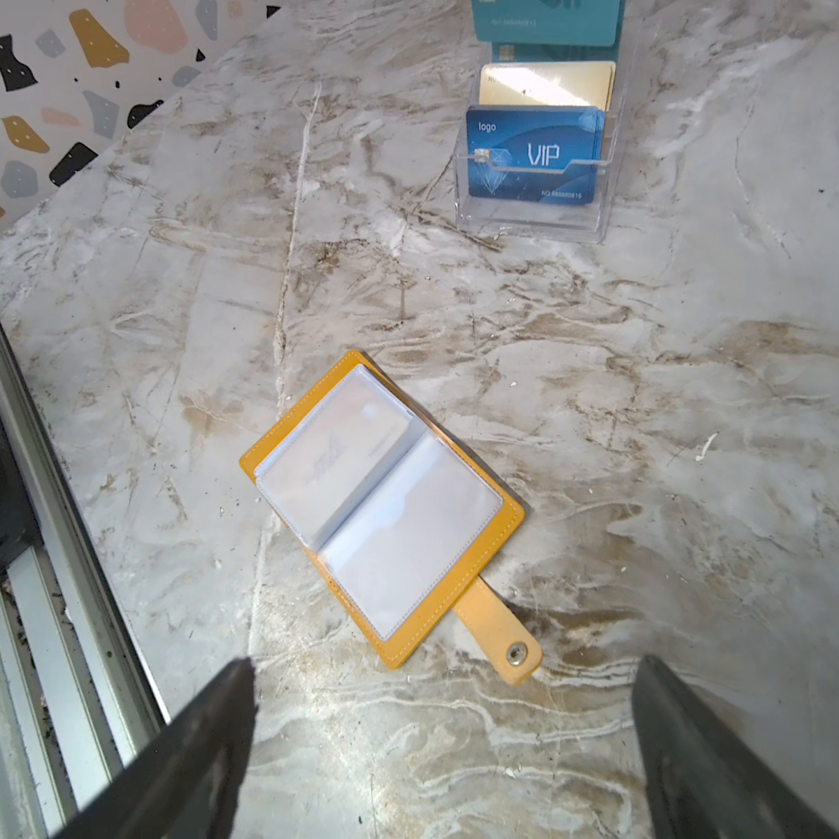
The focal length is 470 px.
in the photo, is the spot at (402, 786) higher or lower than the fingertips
Lower.

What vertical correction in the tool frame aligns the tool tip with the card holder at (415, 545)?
Down: 8.9 centimetres.

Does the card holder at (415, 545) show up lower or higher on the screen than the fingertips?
Higher.

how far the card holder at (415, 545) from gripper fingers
16.5 centimetres.

